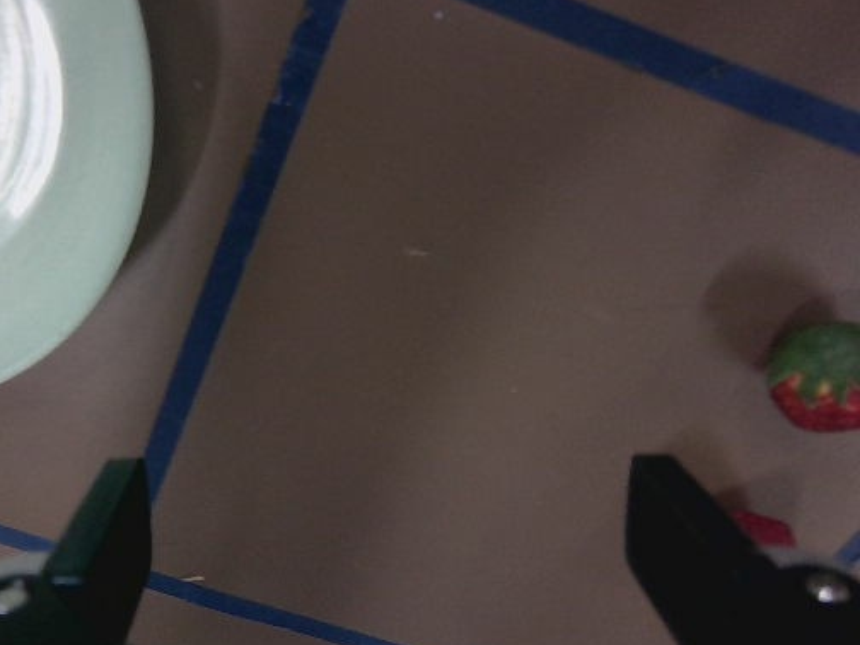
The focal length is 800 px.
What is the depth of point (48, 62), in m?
0.203
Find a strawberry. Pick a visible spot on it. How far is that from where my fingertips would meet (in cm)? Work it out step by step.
Where the fingertips would meet: pixel (384, 475), depth ≈ 15.9 cm
Strawberry: pixel (816, 360), depth ≈ 22.1 cm
Ahead = object depth − fingertip depth = 22.1 − 15.9 = 6.2 cm
Right of the fingertips ≈ 12.5 cm
Down from the fingertips ≈ -1.6 cm
Straight-line distance = √(ahead² + right² + down²) = √(6.2² + 12.5² + (-1.6)²) = 14.0 cm
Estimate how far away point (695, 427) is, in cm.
25.3
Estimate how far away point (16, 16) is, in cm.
20.0
